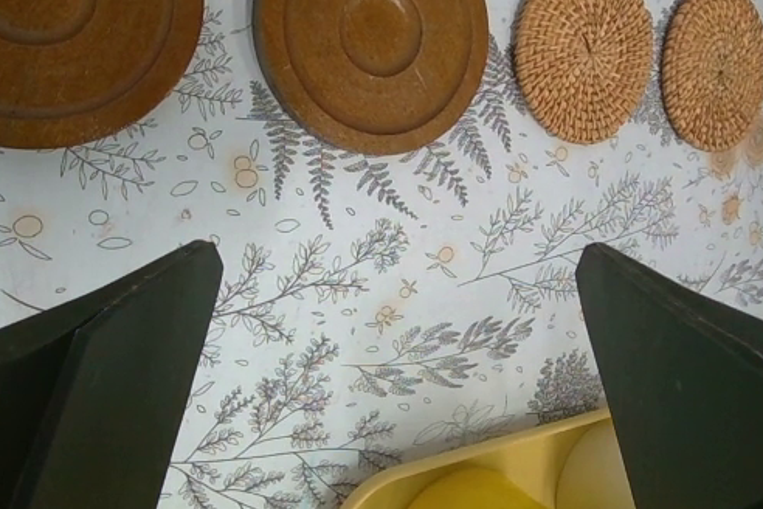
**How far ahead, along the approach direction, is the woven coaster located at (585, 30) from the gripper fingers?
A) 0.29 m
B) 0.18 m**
B

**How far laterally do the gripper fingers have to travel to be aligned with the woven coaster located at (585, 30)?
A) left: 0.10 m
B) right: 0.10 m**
B

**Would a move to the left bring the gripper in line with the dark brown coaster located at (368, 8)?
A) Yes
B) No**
A

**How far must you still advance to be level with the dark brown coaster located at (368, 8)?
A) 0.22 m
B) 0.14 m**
B

